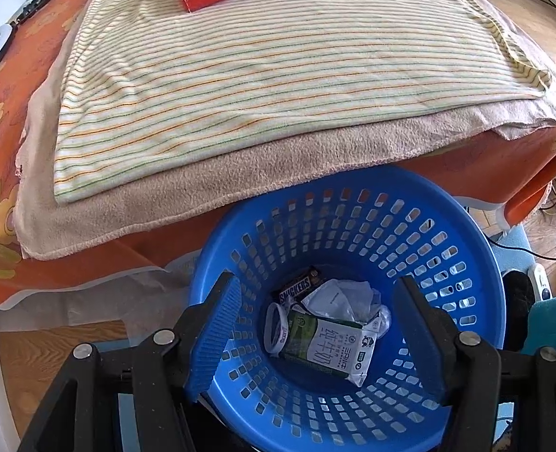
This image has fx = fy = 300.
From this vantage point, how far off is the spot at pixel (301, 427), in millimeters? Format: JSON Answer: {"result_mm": 213}
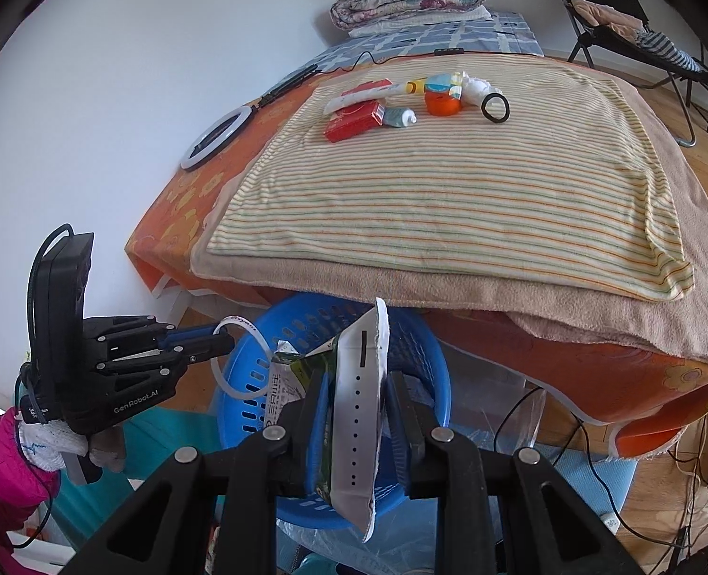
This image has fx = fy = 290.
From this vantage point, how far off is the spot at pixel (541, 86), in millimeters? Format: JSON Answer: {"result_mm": 288}
